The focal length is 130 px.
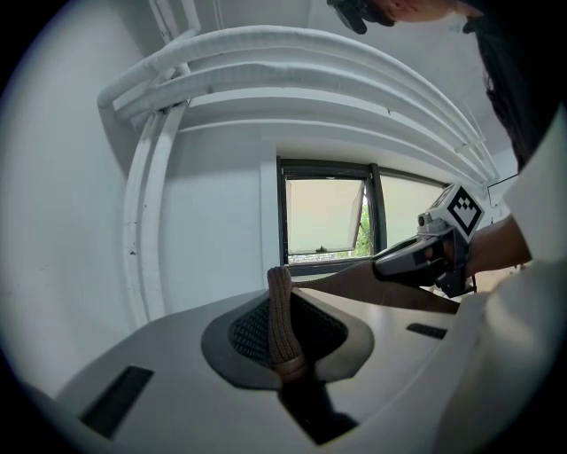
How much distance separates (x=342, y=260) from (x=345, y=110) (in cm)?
120.5

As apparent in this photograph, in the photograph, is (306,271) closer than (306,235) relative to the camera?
Yes

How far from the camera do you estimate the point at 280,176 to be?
1033 mm

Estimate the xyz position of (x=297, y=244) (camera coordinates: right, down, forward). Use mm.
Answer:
(141, 191, 1368)

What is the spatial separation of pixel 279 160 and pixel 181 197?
776mm

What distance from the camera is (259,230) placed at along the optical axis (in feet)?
2.416

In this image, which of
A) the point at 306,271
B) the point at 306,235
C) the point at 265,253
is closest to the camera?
the point at 265,253

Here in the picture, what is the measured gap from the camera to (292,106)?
0.751 metres

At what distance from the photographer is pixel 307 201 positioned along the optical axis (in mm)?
1242

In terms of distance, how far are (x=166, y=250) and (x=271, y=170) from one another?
84.1cm

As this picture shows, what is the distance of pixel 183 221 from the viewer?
28.16 inches

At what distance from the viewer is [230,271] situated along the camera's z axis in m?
0.722

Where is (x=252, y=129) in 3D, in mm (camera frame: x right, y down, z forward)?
(-212, -654, 775)

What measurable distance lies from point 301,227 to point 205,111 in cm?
126.8

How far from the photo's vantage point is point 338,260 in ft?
3.587

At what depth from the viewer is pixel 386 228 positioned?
1.057 meters

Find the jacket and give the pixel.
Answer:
(280,305)

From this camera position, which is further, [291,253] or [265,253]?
[291,253]
